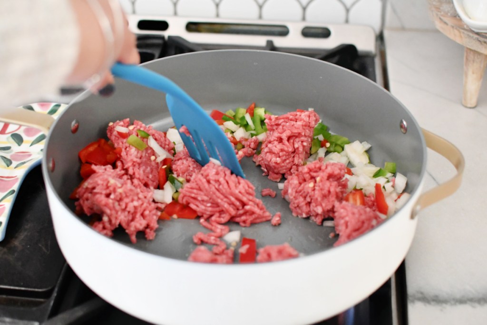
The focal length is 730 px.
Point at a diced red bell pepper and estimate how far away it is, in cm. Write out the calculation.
Position in the image: (98, 153)
Edge pixels: (78, 153), (118, 153)
Span in the image = 118 - 78 = 40 px
Actual span ~ 3.2 cm
Depth = focal length * actual span / span in the image = 730 * 3.2 / 40 = 58.4 cm
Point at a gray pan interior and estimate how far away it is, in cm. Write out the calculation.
Position in the image: (238, 91)
Edge pixels: (47, 141), (416, 123)
Span in the image = sqrt((416 - 47)**2 + (141 - 123)**2) = 369 px
Actual span ~ 30.6 cm
Depth = focal length * actual span / span in the image = 730 * 30.6 / 369 = 60.5 cm
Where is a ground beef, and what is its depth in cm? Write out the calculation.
Position in the image: (221, 203)
Edge pixels: (192, 178), (248, 226)
Span in the image = sqrt((248 - 192)**2 + (226 - 178)**2) = 74 px
Actual span ~ 5.4 cm
Depth = focal length * actual span / span in the image = 730 * 5.4 / 74 = 53.3 cm
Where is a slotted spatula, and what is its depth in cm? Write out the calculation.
Position in the image: (186, 118)
Edge pixels: (117, 63), (244, 175)
Span in the image = sqrt((244 - 117)**2 + (175 - 63)**2) = 169 px
Actual span ~ 12.6 cm
Depth = focal length * actual span / span in the image = 730 * 12.6 / 169 = 54.4 cm
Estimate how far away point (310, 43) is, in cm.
71.6
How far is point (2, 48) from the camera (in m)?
0.398
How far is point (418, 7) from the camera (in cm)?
74.0
